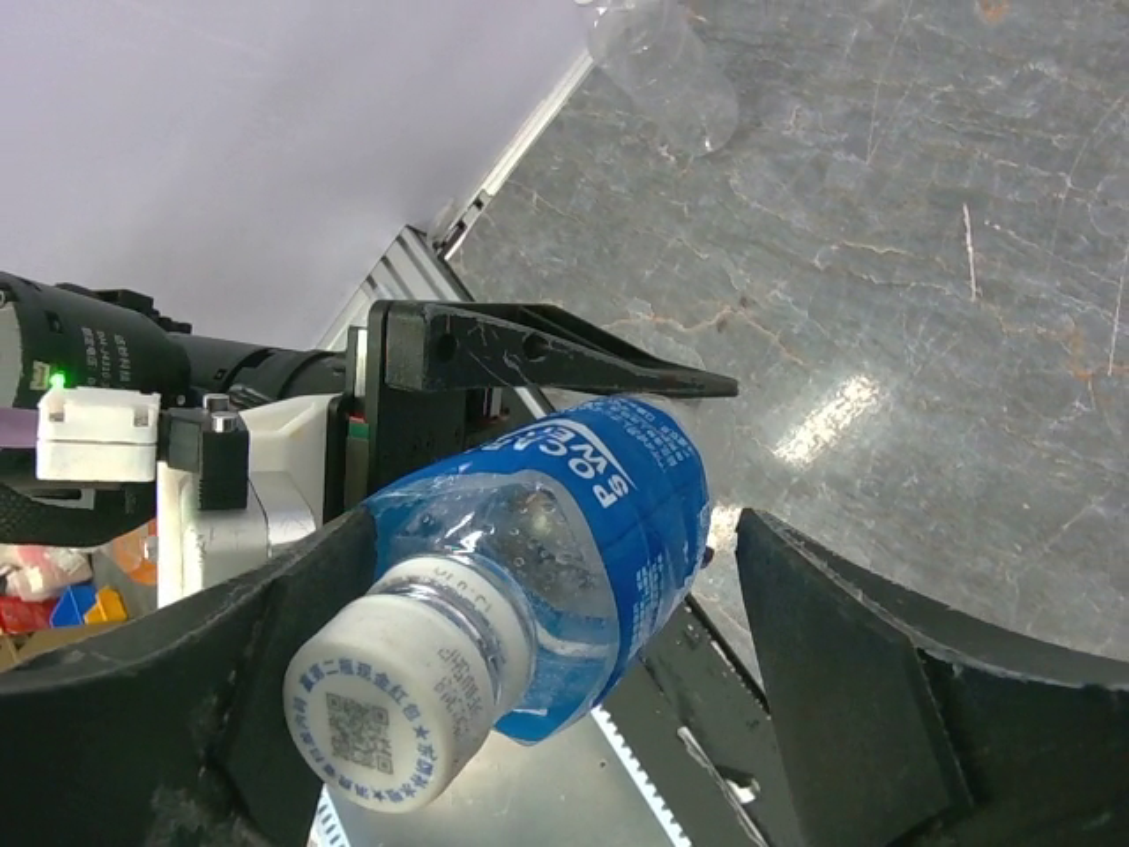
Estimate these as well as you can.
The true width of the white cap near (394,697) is 37 millimetres.
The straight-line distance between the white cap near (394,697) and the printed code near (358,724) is 8 millimetres.
